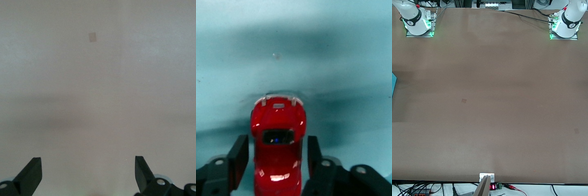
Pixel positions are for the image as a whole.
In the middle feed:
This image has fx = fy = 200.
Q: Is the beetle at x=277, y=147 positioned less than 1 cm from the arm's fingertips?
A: nope
